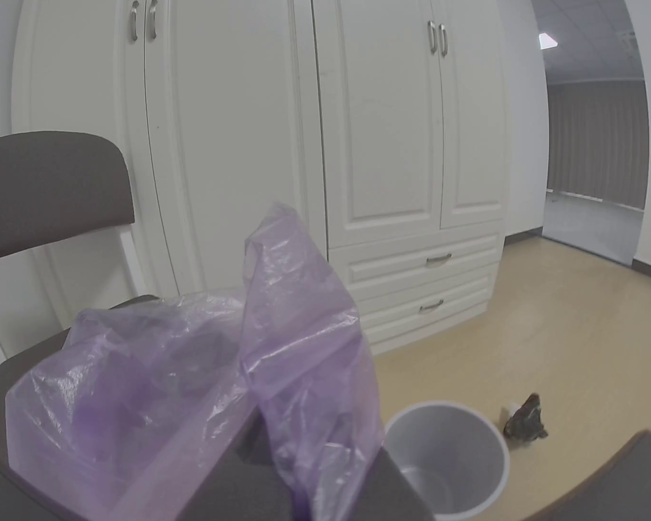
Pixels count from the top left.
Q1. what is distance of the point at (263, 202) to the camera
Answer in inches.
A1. Roughly 22.1 inches

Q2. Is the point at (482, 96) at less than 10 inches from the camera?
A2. No

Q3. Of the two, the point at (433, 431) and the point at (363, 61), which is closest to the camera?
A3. The point at (433, 431)

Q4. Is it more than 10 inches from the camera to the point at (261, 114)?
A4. Yes

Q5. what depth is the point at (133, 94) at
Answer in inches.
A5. Roughly 14.6 inches

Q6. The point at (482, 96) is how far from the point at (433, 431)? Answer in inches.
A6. Roughly 39.0 inches

